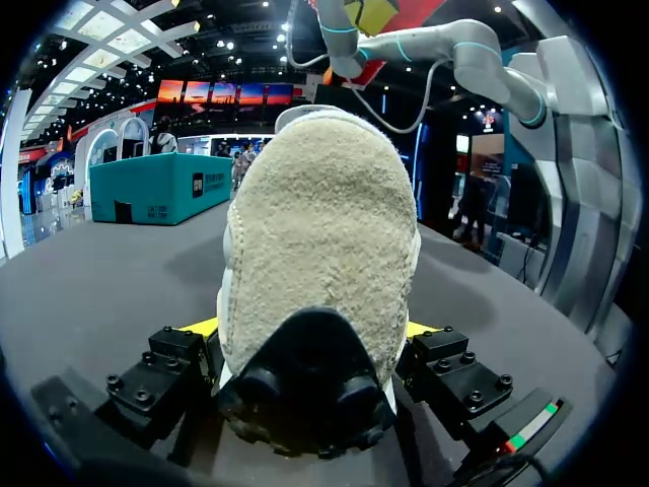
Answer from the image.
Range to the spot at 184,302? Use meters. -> 0.15
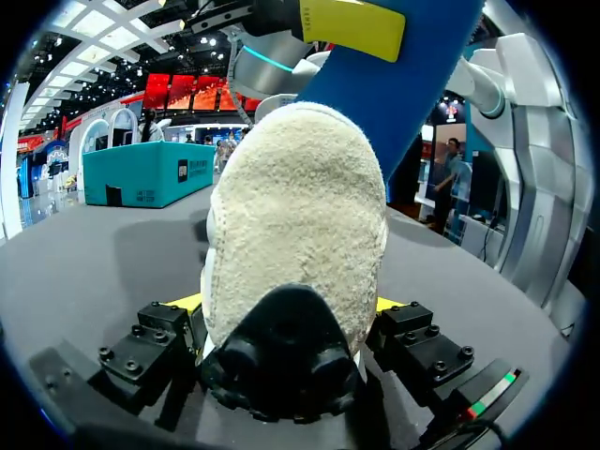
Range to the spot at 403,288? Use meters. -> 0.17
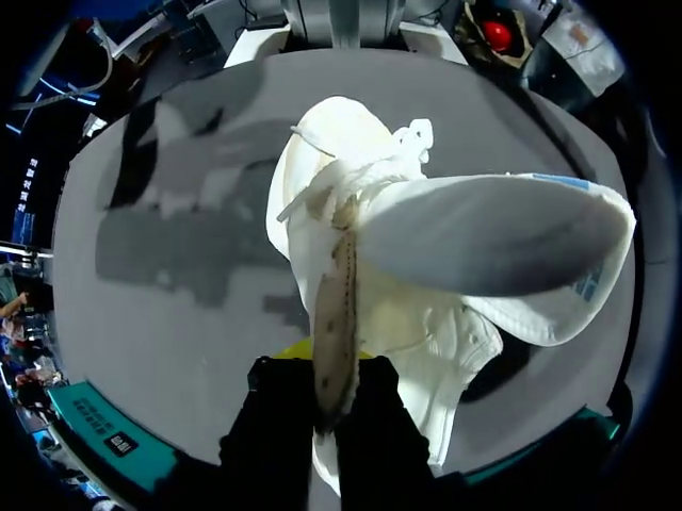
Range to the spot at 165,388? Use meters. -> 0.20
